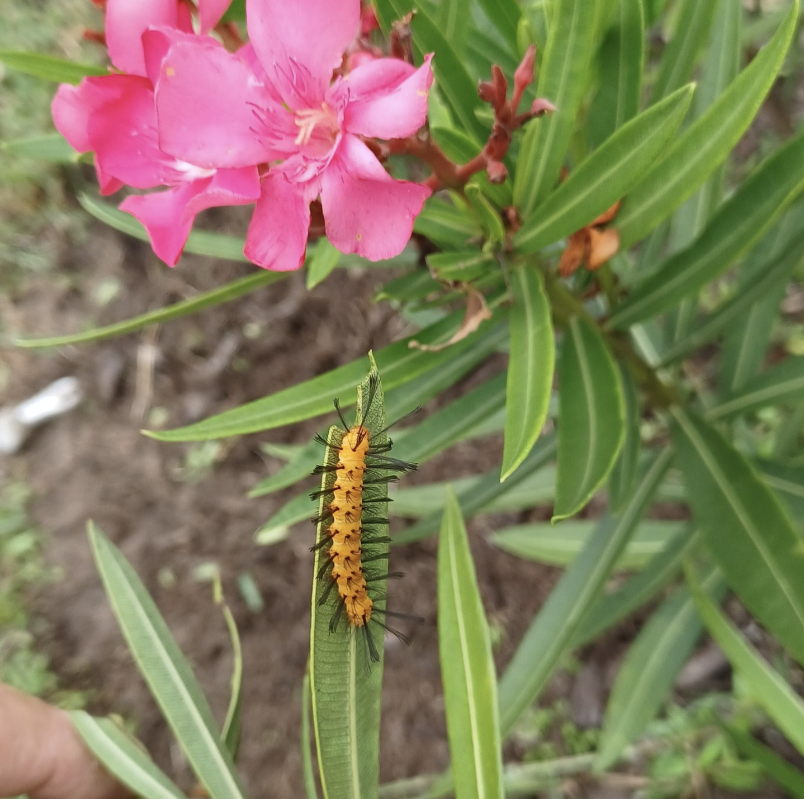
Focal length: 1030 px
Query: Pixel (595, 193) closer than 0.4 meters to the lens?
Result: yes
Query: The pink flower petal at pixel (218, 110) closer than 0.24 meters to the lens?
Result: yes
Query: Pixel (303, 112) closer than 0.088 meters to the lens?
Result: no
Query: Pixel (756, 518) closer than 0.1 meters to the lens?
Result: no
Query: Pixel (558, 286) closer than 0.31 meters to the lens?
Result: yes
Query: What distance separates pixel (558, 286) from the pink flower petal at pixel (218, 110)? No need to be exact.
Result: 9 centimeters
